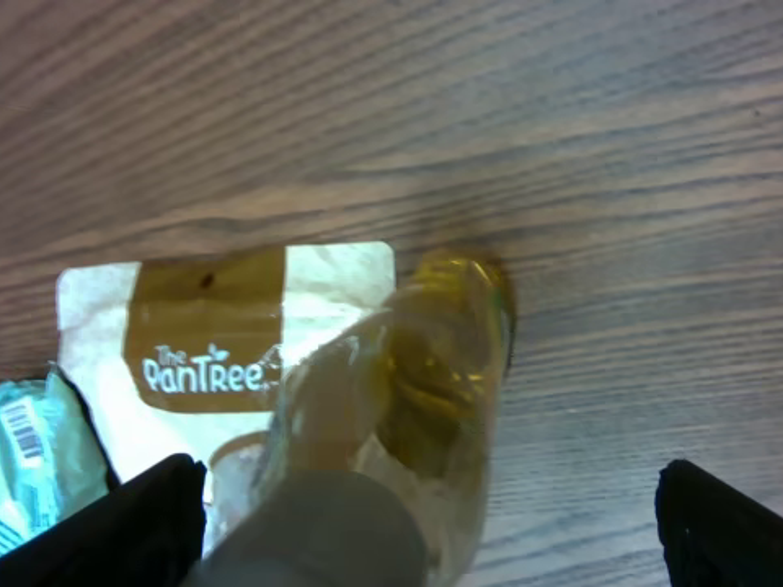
Q1. What distance lies between the black barcode and the tips of the gripper, in inches? Just the number.
A1. 9.1

Q2. how far is the hand from the pale green packet at the finger tips
[inches] Just the number.
A2. 9.1

